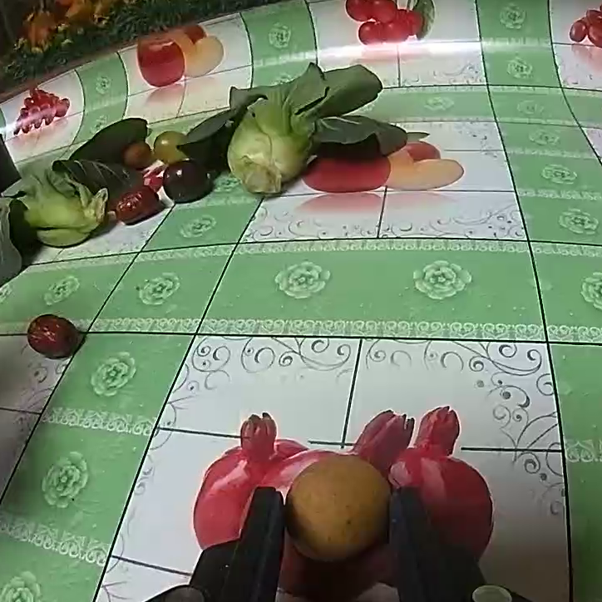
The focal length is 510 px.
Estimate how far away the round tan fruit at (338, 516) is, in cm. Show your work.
True size ~ 2.6 cm
Edge pixels: (338, 455), (338, 560)
Apparent size = 560 - 455 = 105 px
Distance = focal length * true size / apparent size = 510 * 2.6 / 105 = 12.6 cm
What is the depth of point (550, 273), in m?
0.195
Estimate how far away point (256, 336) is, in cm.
19.7
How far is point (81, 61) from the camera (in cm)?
101.2
